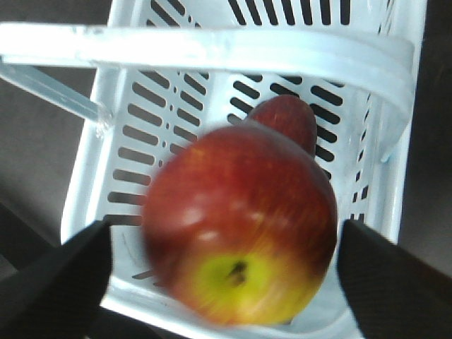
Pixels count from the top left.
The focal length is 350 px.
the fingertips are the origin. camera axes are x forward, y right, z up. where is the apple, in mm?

(-16, 5, 12)

